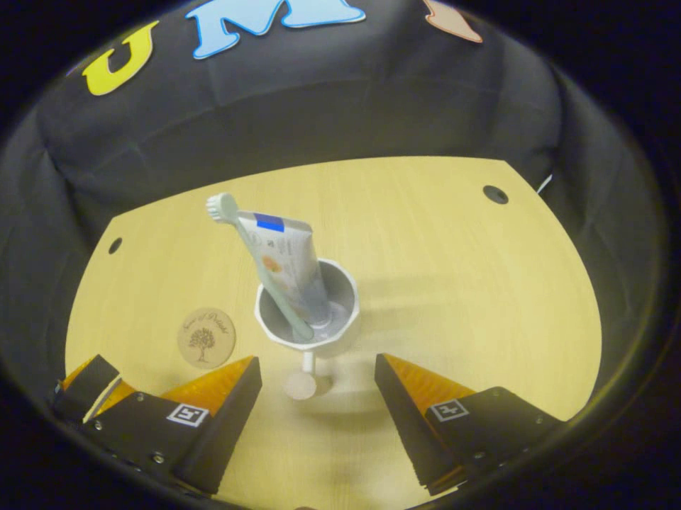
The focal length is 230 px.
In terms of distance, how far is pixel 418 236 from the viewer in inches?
11.93

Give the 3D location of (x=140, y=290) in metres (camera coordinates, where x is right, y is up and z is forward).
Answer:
(-0.332, -0.066, 0.270)

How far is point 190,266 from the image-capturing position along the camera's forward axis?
296mm

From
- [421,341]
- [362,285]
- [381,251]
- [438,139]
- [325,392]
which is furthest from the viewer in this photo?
[438,139]

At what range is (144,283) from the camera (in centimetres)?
27.9

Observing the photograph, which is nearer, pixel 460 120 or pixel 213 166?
pixel 460 120

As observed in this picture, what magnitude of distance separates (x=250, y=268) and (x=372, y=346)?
0.623ft

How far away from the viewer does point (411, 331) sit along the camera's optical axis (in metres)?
0.226

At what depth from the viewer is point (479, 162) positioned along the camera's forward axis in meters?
0.430

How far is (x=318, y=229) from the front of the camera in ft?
1.057

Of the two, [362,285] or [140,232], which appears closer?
[362,285]

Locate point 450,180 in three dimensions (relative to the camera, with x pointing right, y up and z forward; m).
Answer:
(0.215, 0.163, 0.383)

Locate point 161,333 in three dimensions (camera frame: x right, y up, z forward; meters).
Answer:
(-0.246, -0.124, 0.227)

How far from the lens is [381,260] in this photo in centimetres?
28.4

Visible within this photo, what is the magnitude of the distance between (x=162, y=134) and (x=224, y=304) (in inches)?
19.58

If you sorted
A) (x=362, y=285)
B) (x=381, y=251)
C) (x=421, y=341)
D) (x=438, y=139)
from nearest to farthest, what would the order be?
(x=421, y=341) → (x=362, y=285) → (x=381, y=251) → (x=438, y=139)

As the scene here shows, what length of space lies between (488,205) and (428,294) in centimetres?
23.8

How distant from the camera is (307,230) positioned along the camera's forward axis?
0.370ft

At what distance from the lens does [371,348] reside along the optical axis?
218mm

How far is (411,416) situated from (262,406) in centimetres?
18.3

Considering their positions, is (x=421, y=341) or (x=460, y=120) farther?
(x=460, y=120)

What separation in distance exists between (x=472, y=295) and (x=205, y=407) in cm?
28.3

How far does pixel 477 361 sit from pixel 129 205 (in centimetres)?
94.1
